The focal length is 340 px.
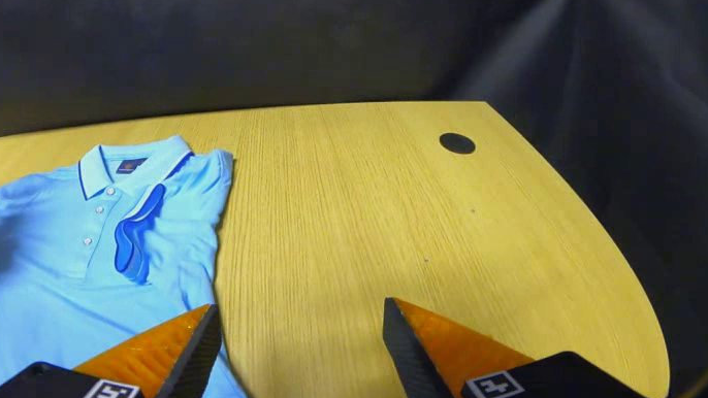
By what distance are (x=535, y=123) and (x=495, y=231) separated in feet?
1.65

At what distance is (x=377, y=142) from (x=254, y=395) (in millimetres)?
366

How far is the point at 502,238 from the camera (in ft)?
1.06

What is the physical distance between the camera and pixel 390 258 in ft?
0.98

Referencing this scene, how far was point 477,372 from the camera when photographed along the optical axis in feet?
0.29

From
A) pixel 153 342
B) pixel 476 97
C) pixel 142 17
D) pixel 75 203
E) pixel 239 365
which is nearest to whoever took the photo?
pixel 153 342

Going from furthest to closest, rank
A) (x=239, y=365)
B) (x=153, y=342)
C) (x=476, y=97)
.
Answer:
(x=476, y=97), (x=239, y=365), (x=153, y=342)

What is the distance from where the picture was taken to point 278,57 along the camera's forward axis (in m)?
0.44

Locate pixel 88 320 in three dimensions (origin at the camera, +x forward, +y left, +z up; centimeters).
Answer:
(20.0, 22.1, -13.0)

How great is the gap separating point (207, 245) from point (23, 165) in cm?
40.9

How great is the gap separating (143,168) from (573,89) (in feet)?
2.88

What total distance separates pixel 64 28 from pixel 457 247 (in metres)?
0.63

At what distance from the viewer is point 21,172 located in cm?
31.5

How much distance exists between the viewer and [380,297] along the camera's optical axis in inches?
10.54

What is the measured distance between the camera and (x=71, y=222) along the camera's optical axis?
272 mm

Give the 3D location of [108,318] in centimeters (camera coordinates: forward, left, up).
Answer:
(20.8, 20.1, -12.4)

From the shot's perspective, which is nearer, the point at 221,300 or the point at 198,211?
the point at 221,300

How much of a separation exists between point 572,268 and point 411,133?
303 mm

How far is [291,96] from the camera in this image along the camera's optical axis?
493 millimetres

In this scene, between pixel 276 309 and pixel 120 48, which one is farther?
pixel 120 48

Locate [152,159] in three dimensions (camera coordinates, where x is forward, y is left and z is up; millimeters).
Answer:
(363, 256, 54)

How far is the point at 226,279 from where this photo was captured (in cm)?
26.6

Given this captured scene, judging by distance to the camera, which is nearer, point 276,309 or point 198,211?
point 276,309
